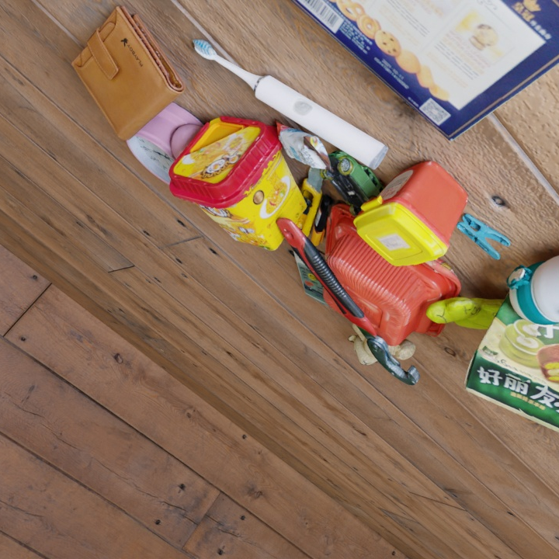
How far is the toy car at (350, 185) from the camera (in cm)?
74.8
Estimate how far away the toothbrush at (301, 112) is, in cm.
70.0
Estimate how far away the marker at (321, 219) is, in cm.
88.9
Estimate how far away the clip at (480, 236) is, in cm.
71.0
